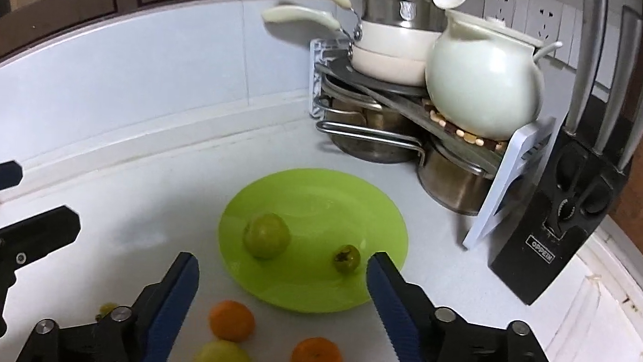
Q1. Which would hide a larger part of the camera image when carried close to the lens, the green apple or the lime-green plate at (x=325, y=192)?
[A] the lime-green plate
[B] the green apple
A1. A

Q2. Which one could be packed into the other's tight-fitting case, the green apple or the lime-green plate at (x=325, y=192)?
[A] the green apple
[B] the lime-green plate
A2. A

